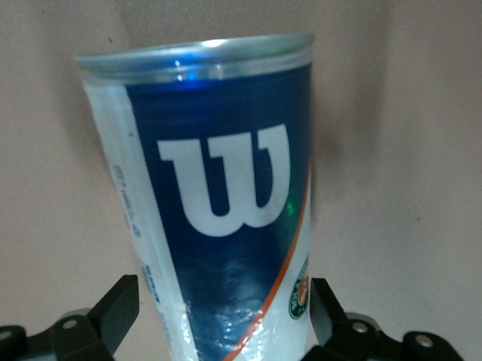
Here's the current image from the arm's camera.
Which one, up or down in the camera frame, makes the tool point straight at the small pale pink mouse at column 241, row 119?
I don't see a small pale pink mouse.
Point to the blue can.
column 218, row 218
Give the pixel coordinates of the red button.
I can't tell, because I don't see any red button.
